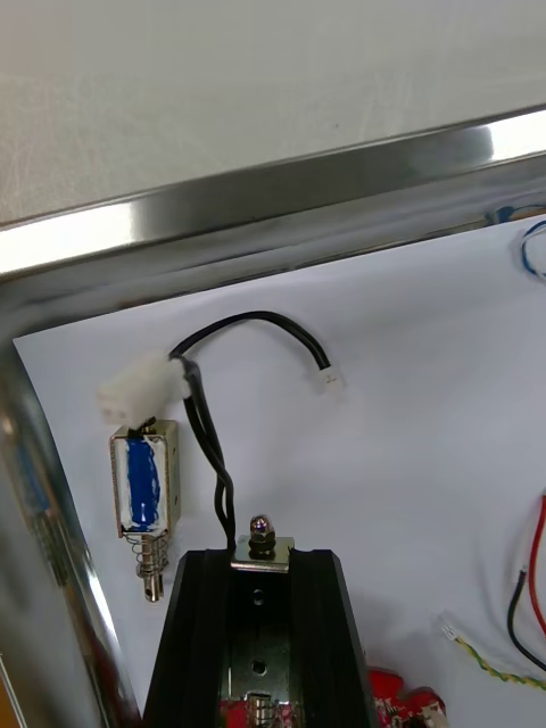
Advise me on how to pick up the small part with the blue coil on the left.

Grip it gently by its metal frame, keeping clear of the spring, plunger and wires.

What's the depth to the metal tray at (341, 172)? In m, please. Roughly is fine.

0.10

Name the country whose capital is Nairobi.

Kenya

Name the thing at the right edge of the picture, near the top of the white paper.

A loop of blue wire

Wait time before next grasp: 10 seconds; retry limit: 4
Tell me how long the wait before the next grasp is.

The wait before the next grasp is 10 seconds.

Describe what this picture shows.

A black gripper is over a shiny metal tray lined with white paper, which holds a small solenoid-like part, wires with connectors and some red items.

